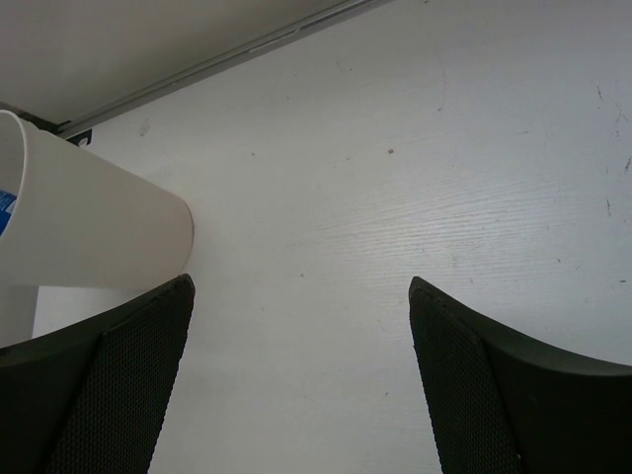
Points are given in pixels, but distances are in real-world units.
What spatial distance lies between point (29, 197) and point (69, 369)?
377 mm

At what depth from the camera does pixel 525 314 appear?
14.63 inches

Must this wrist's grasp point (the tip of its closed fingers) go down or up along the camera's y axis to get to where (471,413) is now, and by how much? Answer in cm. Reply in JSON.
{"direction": "down", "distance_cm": 2.2}

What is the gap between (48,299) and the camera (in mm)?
723

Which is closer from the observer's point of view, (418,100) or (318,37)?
(418,100)

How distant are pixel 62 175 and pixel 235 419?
0.35 m

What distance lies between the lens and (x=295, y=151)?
20.98 inches

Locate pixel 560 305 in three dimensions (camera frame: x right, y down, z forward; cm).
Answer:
(23.0, 5.9, 36.1)

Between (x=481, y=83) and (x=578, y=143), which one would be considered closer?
(x=578, y=143)

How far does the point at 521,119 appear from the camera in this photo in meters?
0.41

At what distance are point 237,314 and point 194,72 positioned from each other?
1.408 ft

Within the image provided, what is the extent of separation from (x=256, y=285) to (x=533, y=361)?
46.5 centimetres

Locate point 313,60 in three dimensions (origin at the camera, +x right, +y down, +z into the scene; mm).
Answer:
(-4, -261, 552)

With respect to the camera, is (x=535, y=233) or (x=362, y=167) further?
(x=362, y=167)

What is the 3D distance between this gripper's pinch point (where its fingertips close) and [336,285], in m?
0.32

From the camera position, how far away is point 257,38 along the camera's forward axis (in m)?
0.61

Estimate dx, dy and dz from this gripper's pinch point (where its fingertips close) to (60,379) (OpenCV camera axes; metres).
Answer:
(-0.043, 0.010, -0.076)

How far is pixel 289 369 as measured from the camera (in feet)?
1.55

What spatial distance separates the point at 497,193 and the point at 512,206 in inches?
0.83

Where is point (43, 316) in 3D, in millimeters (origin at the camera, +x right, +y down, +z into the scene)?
(-513, 139, 721)

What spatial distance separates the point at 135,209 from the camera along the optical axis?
1.637ft

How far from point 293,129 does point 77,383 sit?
0.50 metres

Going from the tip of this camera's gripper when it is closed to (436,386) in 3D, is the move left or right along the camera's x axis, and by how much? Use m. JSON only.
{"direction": "right", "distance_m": 0.042}

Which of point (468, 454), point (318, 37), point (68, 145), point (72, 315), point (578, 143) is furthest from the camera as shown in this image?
point (72, 315)

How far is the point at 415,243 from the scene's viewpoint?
434 mm

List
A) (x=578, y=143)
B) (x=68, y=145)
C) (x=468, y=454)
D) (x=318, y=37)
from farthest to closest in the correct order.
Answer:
(x=318, y=37) → (x=68, y=145) → (x=578, y=143) → (x=468, y=454)

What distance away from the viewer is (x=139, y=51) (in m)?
0.64
